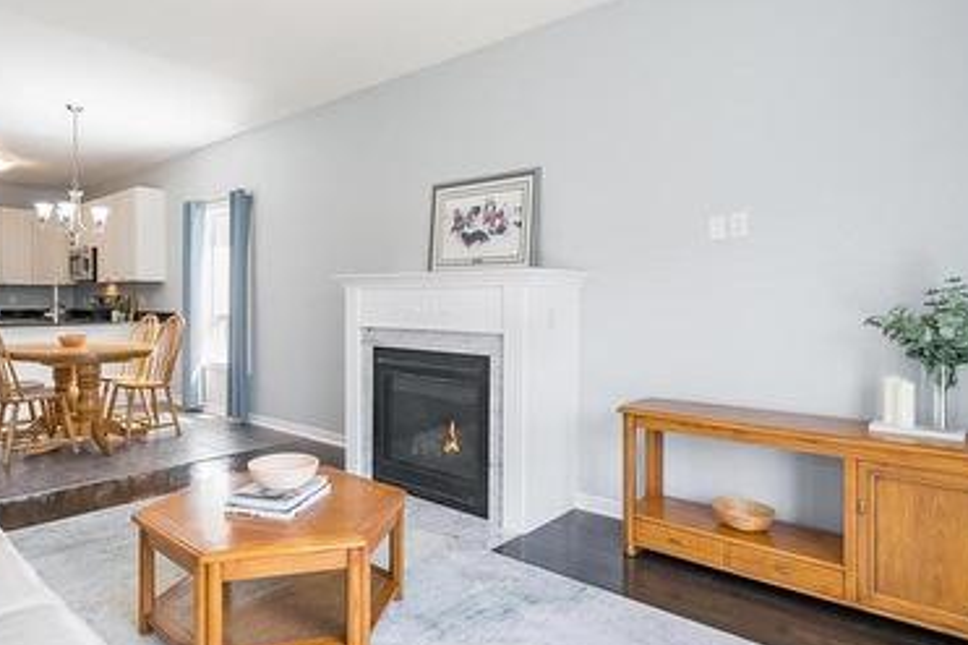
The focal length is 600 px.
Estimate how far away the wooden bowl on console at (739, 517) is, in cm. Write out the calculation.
Endpoints: (711, 506), (774, 522)
Real size: about 27.1 cm
Apparent size = sqrt((774 - 711)^2 + (522 - 506)^2) = 65 px
Depth = focal length * real size / apparent size = 600 * 27.1 / 65 = 250.2 cm
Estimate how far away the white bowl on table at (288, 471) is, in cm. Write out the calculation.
Endpoints: (247, 471), (320, 468)
Real size: about 25.2 cm
Apparent size = sqrt((320 - 247)^2 + (471 - 468)^2) = 73 px
Depth = focal length * real size / apparent size = 600 * 25.2 / 73 = 207.1 cm
